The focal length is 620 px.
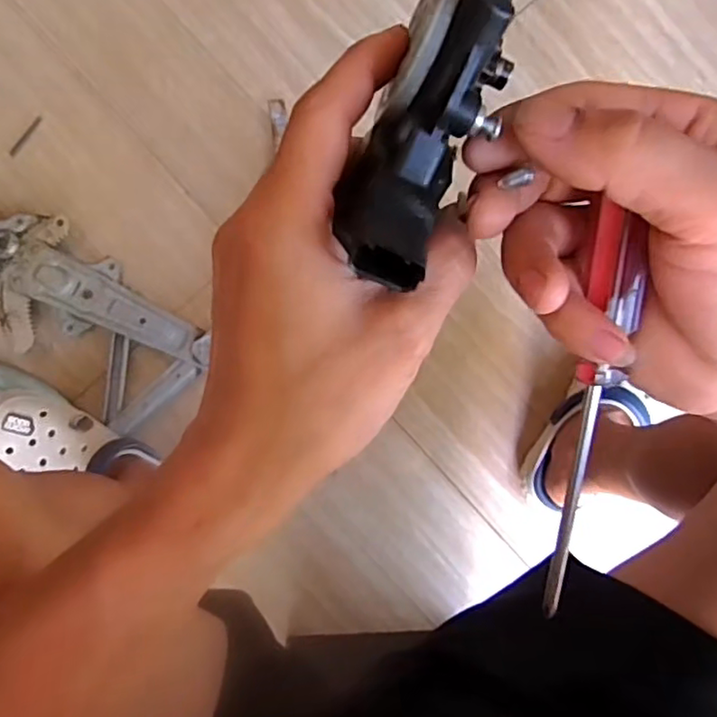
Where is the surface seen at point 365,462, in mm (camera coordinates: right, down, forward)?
(8, 124, 734)

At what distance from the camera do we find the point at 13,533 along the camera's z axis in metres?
0.271

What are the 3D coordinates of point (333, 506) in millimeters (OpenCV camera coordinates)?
(-29, 173, 723)

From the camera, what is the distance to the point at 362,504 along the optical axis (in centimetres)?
73.1

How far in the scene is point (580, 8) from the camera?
78.1cm

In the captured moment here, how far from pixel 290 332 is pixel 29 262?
0.639 m

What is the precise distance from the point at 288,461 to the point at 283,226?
0.240 ft

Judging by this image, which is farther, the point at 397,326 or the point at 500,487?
the point at 500,487

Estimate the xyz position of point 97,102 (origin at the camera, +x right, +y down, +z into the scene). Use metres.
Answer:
(-0.321, -0.314, 0.756)

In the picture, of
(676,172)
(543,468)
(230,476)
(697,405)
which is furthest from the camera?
(543,468)

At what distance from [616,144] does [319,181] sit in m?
0.085

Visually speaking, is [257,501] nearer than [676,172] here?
No

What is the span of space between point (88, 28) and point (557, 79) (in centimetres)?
58.1

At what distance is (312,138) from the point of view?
0.187 meters

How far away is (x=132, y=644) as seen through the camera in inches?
8.65

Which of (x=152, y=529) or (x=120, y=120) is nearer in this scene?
(x=152, y=529)

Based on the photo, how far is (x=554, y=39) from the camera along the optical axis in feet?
2.550

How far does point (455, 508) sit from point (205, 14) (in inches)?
26.95

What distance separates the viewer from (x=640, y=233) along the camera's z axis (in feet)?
0.639

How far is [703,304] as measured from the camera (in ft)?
0.609

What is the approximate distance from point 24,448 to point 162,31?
1.718ft

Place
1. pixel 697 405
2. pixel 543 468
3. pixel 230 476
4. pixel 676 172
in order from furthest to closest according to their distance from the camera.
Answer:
1. pixel 543 468
2. pixel 697 405
3. pixel 230 476
4. pixel 676 172

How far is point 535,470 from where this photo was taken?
732mm
